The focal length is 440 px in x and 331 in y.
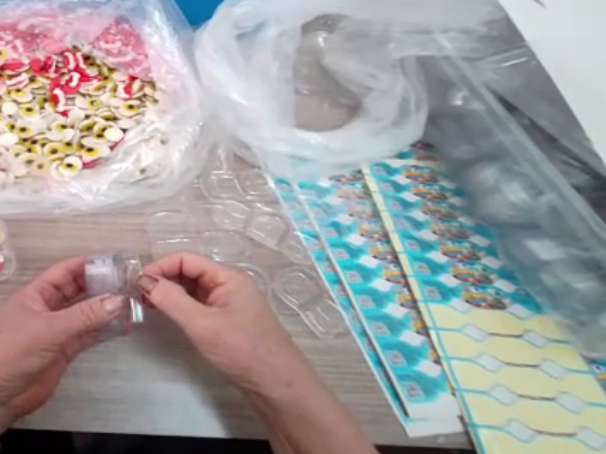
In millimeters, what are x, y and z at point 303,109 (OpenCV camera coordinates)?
(16, -198, 629)

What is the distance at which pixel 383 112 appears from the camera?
0.61 meters

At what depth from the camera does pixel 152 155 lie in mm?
445

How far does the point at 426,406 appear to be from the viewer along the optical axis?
0.50 metres

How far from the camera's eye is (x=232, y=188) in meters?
0.51

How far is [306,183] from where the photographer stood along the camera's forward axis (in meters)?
0.56

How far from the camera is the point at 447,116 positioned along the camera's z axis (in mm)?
606

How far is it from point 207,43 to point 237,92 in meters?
0.08

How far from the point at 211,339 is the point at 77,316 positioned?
87 millimetres

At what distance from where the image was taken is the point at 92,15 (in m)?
0.43

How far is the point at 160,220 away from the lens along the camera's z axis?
18.34 inches

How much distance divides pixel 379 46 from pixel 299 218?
27.5 centimetres

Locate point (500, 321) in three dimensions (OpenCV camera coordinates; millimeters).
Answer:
(151, 96, 563)

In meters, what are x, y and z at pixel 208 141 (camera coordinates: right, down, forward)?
(-0.086, -0.115, 0.503)

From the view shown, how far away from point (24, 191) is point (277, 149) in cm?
27.4

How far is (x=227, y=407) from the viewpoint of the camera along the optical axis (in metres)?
0.42
